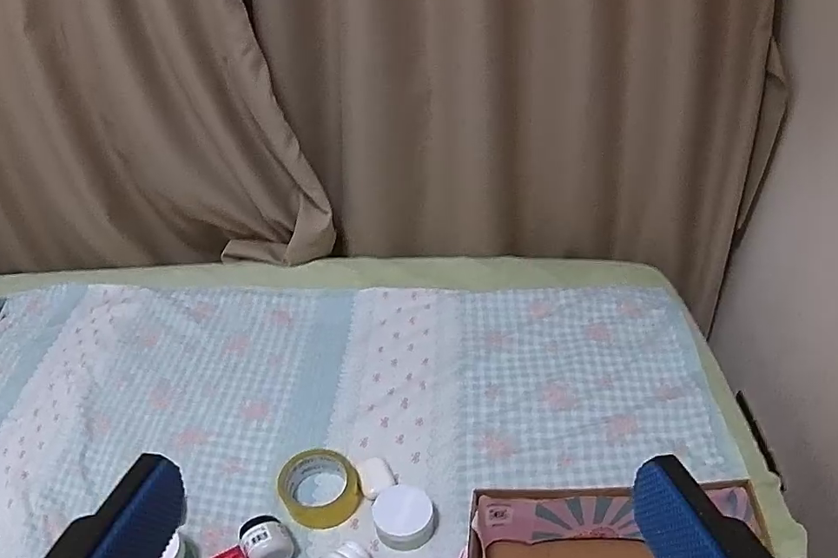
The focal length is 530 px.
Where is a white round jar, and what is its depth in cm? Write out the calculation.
Position in the image: (403, 517)
Edge pixels: (372, 523), (437, 510)
Size in the image = √((437 − 372)² + (523 − 510)²) = 66 px
Actual size ≈ 7.5 cm
Distance from the camera = focal length × actual size ÷ size in the image = 530 × 7.5 ÷ 66 = 60.2 cm
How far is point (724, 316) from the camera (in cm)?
99.1
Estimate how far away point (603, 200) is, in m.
1.024
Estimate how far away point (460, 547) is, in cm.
56.4
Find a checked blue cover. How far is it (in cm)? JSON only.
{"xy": [492, 377], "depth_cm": 76.7}
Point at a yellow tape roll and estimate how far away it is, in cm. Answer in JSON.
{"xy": [320, 487], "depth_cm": 64.1}
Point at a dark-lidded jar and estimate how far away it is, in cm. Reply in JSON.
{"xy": [264, 541], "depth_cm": 53.2}
